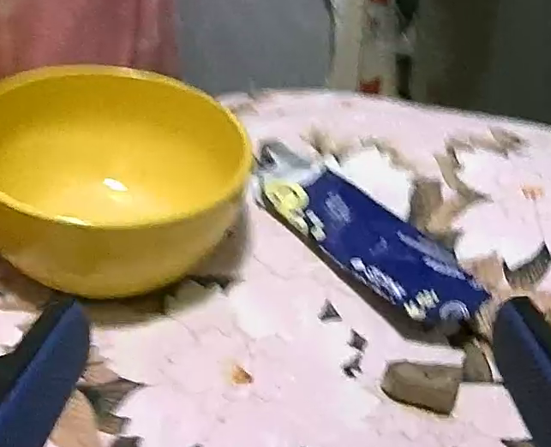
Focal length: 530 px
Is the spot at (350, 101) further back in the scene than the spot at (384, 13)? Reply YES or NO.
NO
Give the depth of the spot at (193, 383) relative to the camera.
19.7 centimetres
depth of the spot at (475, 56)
108.1 centimetres
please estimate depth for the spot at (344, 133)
32.1 centimetres
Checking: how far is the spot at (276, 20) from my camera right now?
63.3 centimetres
